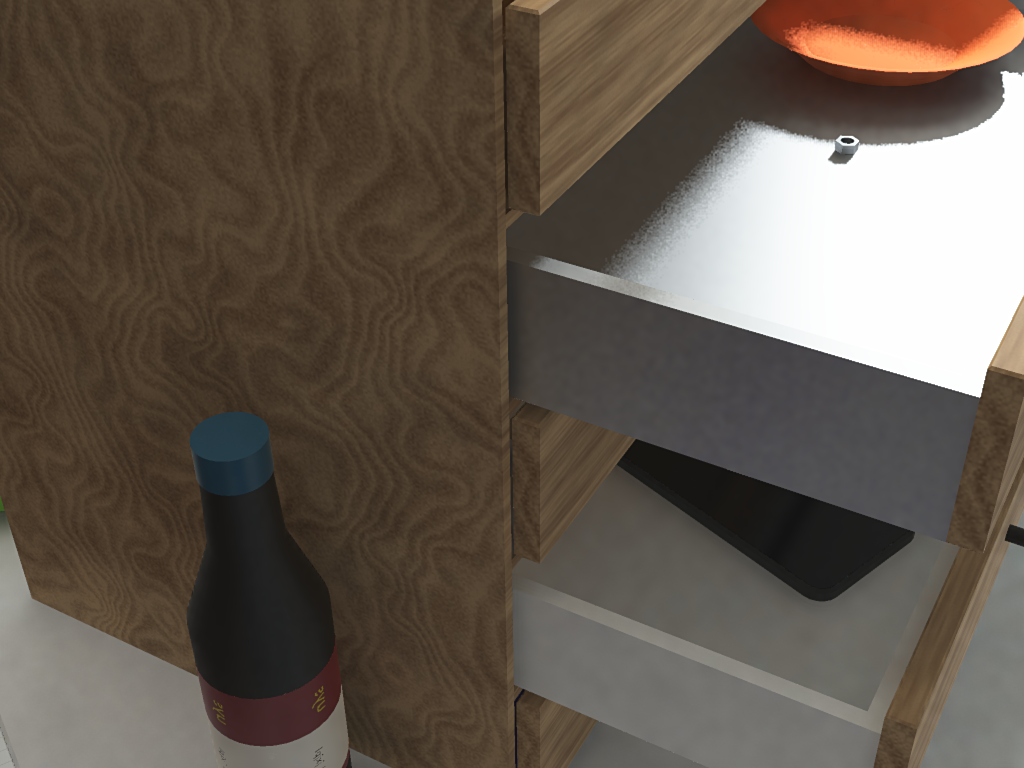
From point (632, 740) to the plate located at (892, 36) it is 39.8 centimeters.
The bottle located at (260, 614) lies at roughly 56.8 centimeters from the camera.
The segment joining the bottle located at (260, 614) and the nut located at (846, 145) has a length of 34.3 centimeters.
